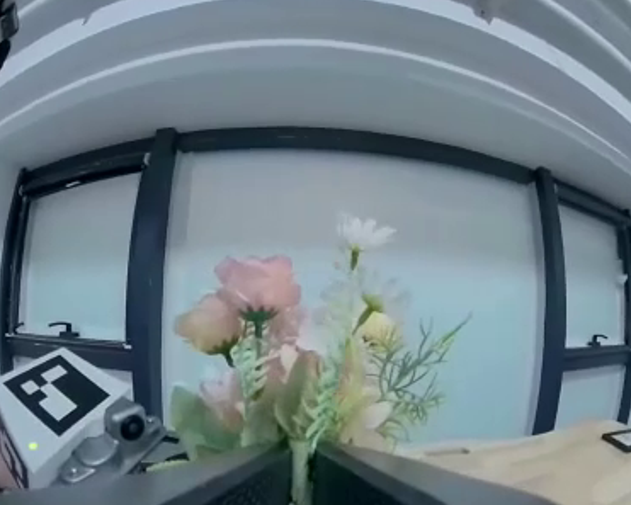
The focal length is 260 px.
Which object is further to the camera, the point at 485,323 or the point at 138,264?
the point at 485,323

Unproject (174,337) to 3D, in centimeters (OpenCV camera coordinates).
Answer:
(-52.4, 29.3, 82.7)

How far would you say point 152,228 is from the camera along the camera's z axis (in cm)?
82.7

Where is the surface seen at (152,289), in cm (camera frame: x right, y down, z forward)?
(-56.1, 10.5, 78.4)

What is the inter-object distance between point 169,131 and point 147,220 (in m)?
0.38

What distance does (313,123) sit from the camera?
0.98 m

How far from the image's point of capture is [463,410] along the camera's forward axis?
82.3cm

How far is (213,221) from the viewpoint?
0.95m

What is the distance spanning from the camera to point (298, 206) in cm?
98.1

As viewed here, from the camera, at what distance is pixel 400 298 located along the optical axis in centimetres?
91.5

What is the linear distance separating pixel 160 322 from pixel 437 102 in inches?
48.53

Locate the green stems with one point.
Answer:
[303,485]

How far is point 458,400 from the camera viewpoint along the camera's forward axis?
0.83 m

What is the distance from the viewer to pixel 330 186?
1.01 m

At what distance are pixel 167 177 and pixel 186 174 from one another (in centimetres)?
9.2

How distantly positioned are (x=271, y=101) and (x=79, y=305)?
1.06 metres

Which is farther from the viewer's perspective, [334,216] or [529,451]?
[334,216]
